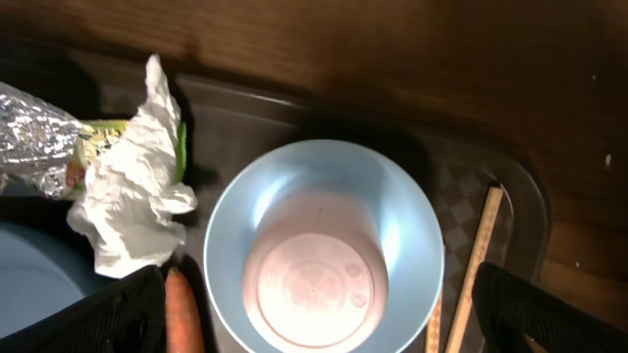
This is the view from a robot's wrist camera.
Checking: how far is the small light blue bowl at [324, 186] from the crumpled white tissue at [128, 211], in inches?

4.5

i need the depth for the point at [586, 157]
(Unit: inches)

7.9

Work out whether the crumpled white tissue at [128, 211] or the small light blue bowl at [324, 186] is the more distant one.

crumpled white tissue

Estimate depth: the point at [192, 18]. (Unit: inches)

8.2

